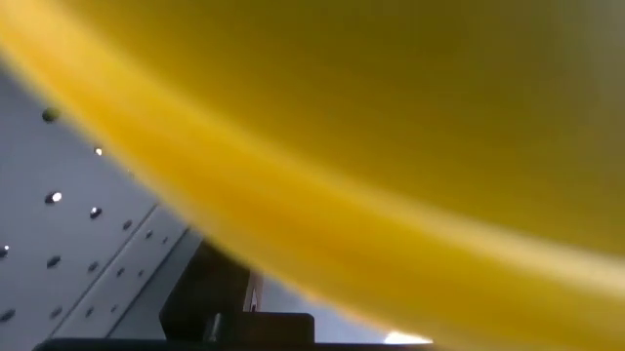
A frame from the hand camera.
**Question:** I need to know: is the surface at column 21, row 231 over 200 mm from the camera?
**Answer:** no

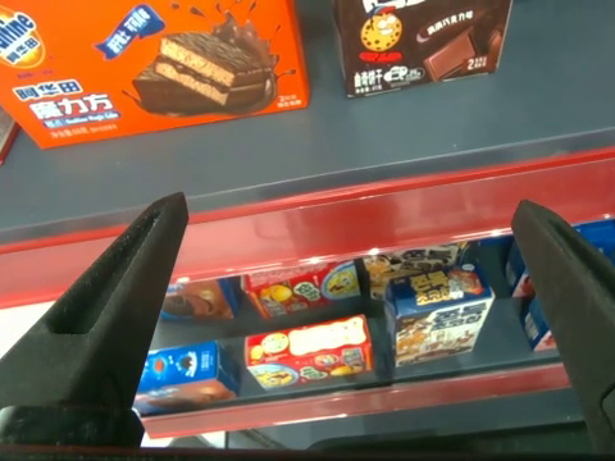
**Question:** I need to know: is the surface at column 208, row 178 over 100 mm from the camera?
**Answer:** yes

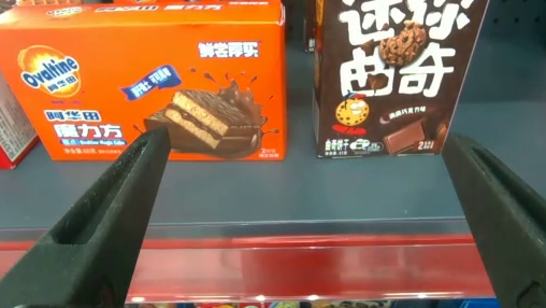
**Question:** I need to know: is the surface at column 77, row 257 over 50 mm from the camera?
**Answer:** yes

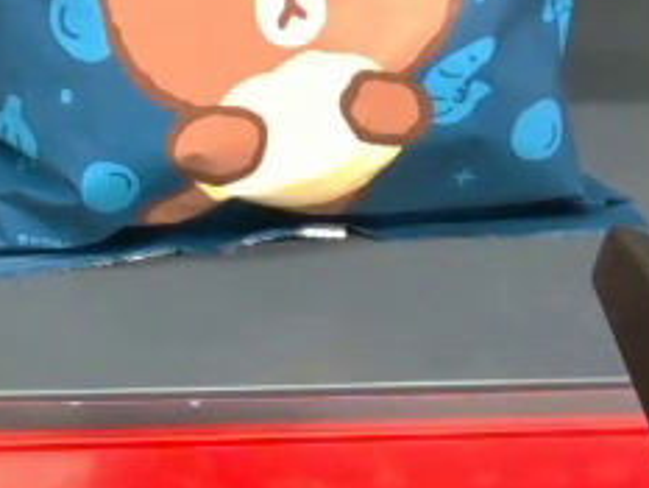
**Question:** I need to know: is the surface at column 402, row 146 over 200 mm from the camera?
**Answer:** yes

